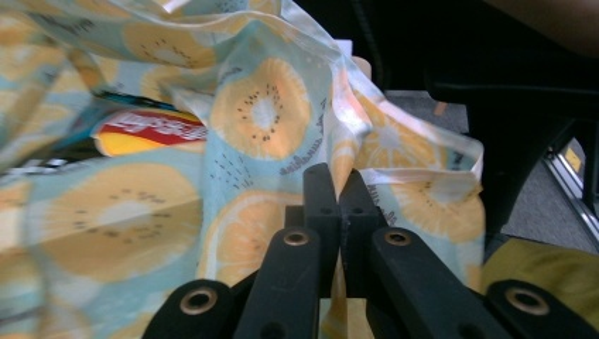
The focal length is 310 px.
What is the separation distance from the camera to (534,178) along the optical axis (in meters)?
1.181

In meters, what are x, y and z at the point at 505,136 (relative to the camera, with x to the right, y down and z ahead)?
(0.229, -0.037, 0.340)

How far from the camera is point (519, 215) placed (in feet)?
3.520

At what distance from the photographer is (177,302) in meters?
0.056

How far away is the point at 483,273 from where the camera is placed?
0.886 ft

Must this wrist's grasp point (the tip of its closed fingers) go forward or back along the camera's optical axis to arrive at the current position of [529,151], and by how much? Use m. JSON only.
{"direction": "forward", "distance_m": 0.236}

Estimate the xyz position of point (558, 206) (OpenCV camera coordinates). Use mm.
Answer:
(931, 133, 1093)

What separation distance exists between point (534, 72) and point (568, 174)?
1.184 metres

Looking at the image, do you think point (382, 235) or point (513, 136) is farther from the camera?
point (513, 136)

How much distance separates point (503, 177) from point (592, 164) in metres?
1.027

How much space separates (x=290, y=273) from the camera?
0.206 feet

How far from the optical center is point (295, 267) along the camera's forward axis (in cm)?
6.4

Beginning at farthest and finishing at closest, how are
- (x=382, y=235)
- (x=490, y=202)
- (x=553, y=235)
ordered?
(x=553, y=235) > (x=490, y=202) > (x=382, y=235)

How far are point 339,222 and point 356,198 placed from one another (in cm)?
1.1

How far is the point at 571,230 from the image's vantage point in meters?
1.027

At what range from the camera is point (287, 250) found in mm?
69

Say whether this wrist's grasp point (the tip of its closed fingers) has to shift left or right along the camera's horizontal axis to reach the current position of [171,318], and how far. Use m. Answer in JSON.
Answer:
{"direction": "left", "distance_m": 0.032}

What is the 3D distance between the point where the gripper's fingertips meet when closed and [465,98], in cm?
24.8

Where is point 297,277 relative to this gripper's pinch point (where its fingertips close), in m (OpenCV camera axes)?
(-0.010, 0.014, -0.052)

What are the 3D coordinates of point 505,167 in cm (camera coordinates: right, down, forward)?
(24.9, -0.3, 36.9)

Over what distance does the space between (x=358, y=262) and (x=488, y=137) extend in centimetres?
33.9

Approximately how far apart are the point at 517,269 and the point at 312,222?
0.281 metres

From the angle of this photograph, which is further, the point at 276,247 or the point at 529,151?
the point at 529,151

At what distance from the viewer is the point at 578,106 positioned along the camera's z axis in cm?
27.5

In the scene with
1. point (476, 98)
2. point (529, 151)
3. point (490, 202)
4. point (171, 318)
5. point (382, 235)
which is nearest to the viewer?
point (171, 318)

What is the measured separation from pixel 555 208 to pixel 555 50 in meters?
1.056
